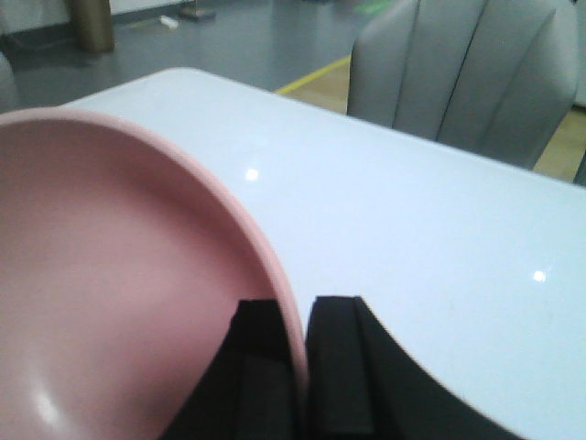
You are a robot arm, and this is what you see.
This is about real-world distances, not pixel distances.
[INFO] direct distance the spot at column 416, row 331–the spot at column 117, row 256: 299 millimeters
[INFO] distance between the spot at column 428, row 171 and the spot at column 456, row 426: 557 millimeters
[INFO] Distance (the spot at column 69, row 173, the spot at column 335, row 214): 397 millimeters
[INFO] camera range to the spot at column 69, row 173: 130 millimeters
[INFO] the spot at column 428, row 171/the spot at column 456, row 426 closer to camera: The spot at column 456, row 426
